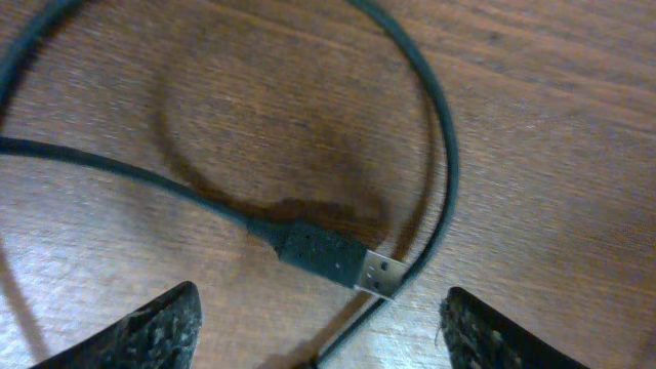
the point at (454, 318) range from camera (mm): 92
camera range to the point at (530, 126) (mm): 110
depth reading for the point at (507, 269) (mm): 119
closest to lens, the point at (291, 346) or the point at (97, 30): point at (97, 30)
the point at (197, 83) distance from lens (mm): 99
direct distance the point at (280, 77)–the point at (507, 269) (mm): 103
camera range to the point at (280, 77) (mm): 101
